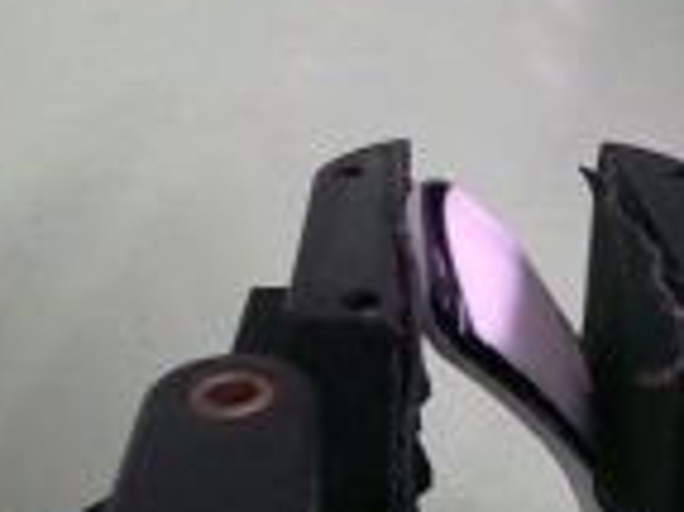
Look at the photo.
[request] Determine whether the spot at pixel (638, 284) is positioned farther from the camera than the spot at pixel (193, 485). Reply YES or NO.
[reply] YES
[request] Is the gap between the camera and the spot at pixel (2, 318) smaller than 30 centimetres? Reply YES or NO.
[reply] YES
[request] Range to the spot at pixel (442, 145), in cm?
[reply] ~20 centimetres
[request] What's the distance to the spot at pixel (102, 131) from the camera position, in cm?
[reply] ~16 centimetres
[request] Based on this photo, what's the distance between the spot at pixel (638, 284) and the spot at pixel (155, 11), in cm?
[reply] ~12 centimetres
